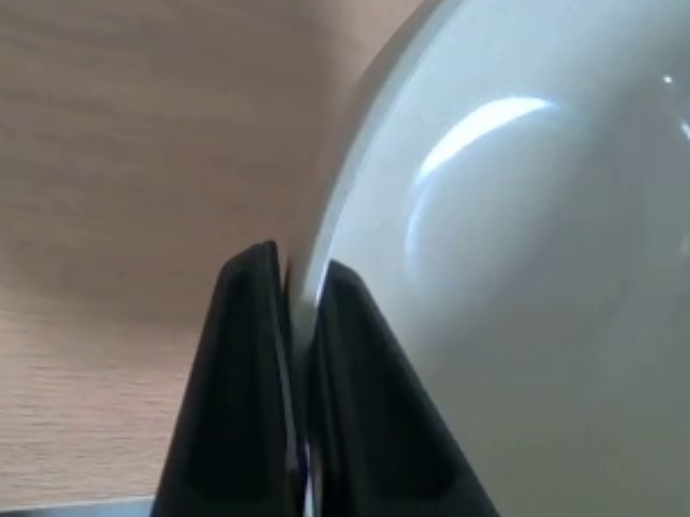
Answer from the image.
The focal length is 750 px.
Work out how far the spot at pixel <149, 167> is from the camera's viewpoint.
(A) 5.3 centimetres
(B) 15.8 centimetres
(C) 9.2 centimetres
Answer:
B
Work out how far the spot at pixel <511, 96> is from the camera's viewpoint.
(A) 15.9 centimetres
(B) 7.7 centimetres
(C) 3.7 centimetres
Answer:
A
Work out how far the spot at pixel <119, 231> is from the camera's viewpoint.
(A) 3.8 centimetres
(B) 7.6 centimetres
(C) 1.9 centimetres
(D) 15.0 centimetres
Answer:
D
Work out how far the spot at pixel <124, 231> is from the camera's viewpoint.
(A) 47.3 centimetres
(B) 26.7 centimetres
(C) 8.5 centimetres
(D) 15.1 centimetres
Answer:
D
Work out how far the spot at pixel <538, 206> is from the camera's viewpoint.
(A) 17.4 centimetres
(B) 31.3 centimetres
Answer:
A
Work out how far the spot at pixel <5, 388> is from the camera's viewpoint.
(A) 12.8 centimetres
(B) 25.6 centimetres
Answer:
A
Depth of the spot at pixel <618, 156> from the viewer?
(A) 4.5 centimetres
(B) 17.6 centimetres
(C) 8.9 centimetres
(D) 34.8 centimetres
Answer:
B
